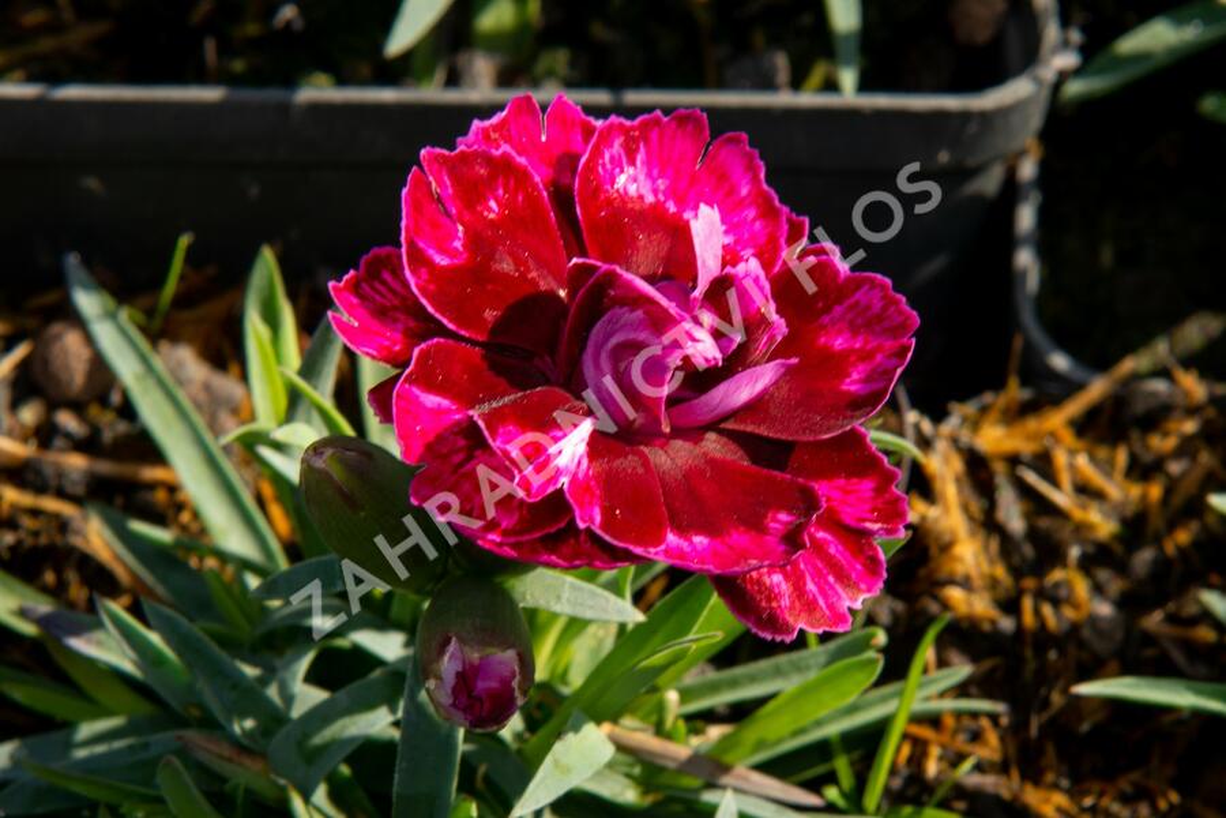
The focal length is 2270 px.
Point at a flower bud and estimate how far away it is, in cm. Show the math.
Position in the image: (474, 653)
Edge pixels: (465, 577), (485, 730)
Apparent size = √((485 − 465)² + (730 − 577)²) = 154 px
Actual size ≈ 1.2 cm
Distance from the camera = focal length × actual size ÷ apparent size = 2270 × 1.2 ÷ 154 = 17.7 cm
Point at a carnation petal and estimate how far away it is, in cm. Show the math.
Position in the image: (484, 248)
Edge pixels: (437, 150), (538, 352)
Apparent size = √((538 − 437)² + (352 − 150)²) = 226 px
Actual size ≈ 1.7 cm
Distance from the camera = focal length × actual size ÷ apparent size = 2270 × 1.7 ÷ 226 = 17.1 cm
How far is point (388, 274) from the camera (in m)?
0.168
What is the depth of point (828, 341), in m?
0.170
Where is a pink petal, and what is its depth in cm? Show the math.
Position in the image: (689, 505)
Edge pixels: (570, 483), (807, 524)
Apparent size = √((807 − 570)² + (524 − 483)²) = 241 px
Actual size ≈ 1.7 cm
Distance from the camera = focal length × actual size ÷ apparent size = 2270 × 1.7 ÷ 241 = 16.0 cm
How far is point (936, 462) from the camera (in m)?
0.252
